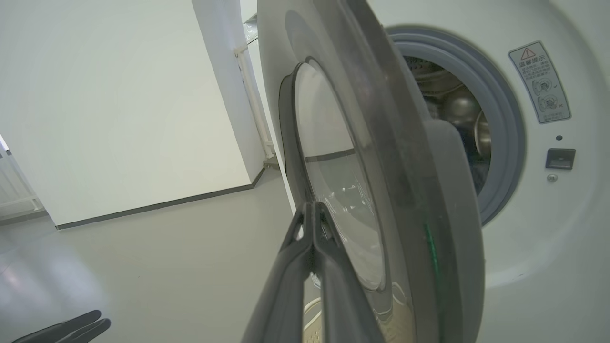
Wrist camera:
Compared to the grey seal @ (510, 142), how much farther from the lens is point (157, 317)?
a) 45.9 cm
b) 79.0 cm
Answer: a) 45.9 cm
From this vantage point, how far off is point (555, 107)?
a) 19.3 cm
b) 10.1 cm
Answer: a) 19.3 cm
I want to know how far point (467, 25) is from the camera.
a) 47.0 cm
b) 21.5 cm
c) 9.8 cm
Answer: b) 21.5 cm
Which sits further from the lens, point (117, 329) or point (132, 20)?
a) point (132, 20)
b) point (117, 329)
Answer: a) point (132, 20)
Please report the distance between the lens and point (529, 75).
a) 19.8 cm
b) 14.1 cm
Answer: a) 19.8 cm
